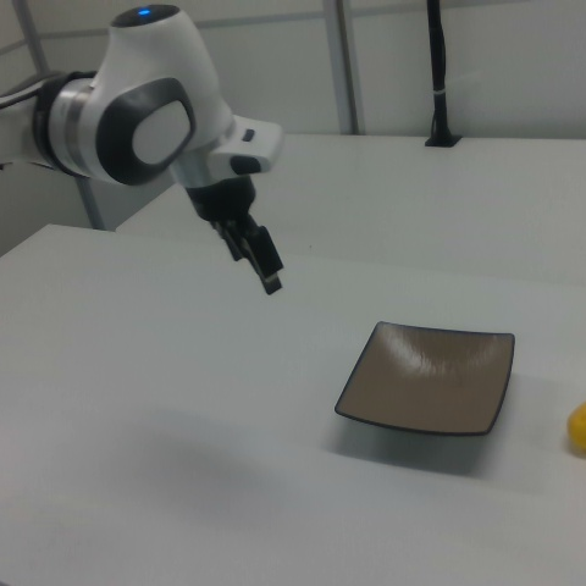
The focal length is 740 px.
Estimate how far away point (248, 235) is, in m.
0.828
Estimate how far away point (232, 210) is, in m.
0.833
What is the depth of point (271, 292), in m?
0.896
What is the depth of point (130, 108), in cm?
67.5
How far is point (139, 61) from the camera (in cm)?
69.0
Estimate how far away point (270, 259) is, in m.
0.873
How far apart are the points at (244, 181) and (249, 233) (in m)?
0.059
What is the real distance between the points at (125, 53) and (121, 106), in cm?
5.7
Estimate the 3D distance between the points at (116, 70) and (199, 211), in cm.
20.1
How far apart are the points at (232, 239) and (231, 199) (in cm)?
5.9
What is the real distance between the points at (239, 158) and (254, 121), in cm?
5.8
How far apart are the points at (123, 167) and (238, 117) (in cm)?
17.2
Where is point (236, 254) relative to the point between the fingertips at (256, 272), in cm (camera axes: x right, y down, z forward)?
-2.8, -2.5, 2.5
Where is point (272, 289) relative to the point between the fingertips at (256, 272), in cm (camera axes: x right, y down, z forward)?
2.1, 2.2, -4.8
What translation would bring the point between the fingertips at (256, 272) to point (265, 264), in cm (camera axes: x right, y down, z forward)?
1.3, -0.8, -7.8
